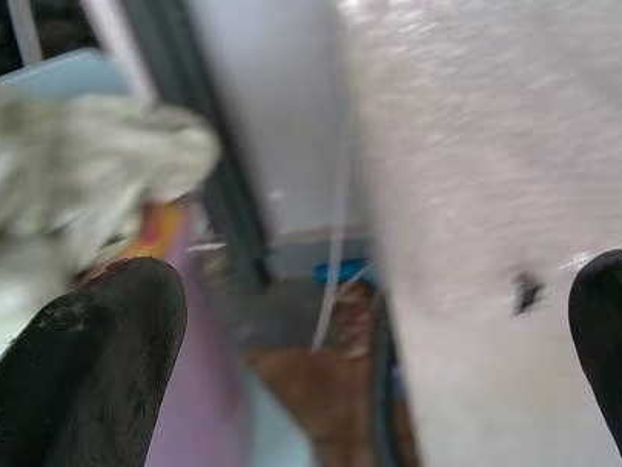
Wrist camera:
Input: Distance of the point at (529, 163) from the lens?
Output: Approx. 0.387 m
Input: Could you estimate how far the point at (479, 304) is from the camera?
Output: Approx. 0.460 m
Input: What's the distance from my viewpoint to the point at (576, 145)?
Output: Approx. 0.372 m
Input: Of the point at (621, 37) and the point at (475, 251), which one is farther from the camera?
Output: The point at (475, 251)
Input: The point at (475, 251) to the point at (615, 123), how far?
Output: Approx. 0.124 m
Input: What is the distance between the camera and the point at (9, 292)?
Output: Approx. 0.329 m
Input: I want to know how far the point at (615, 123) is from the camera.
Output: Approx. 0.358 m
